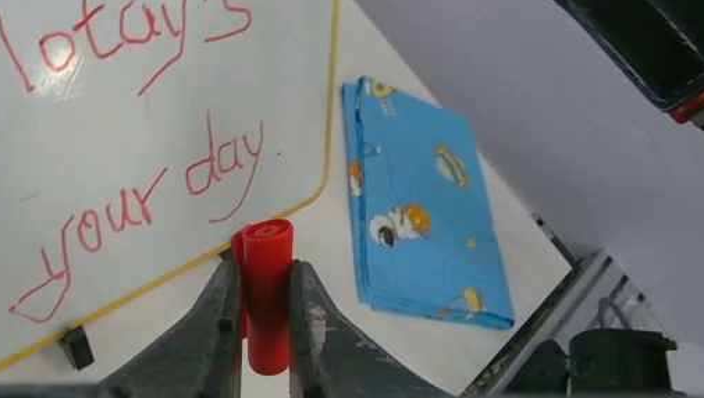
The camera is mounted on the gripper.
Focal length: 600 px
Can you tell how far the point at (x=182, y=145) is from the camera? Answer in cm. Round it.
41 centimetres or so.
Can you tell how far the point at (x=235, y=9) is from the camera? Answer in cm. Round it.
The point at (x=235, y=9) sits about 40 centimetres away.
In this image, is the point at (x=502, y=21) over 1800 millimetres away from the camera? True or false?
false
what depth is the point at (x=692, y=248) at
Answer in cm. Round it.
Around 77 centimetres.
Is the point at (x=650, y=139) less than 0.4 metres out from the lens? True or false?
false
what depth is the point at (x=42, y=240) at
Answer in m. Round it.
Looks like 0.34 metres.
